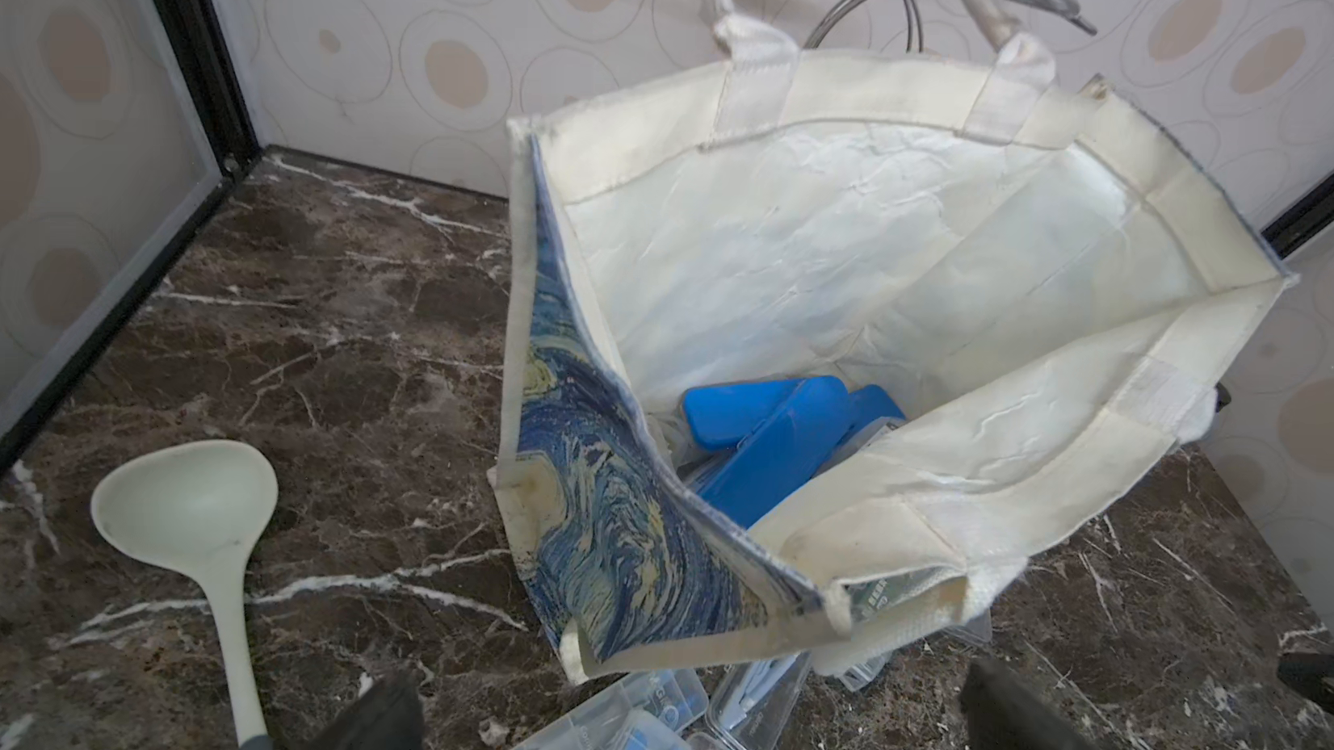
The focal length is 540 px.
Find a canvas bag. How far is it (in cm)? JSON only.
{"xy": [951, 232], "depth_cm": 38.1}
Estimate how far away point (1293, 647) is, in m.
0.53
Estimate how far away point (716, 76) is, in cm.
18.8
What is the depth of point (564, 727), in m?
0.31
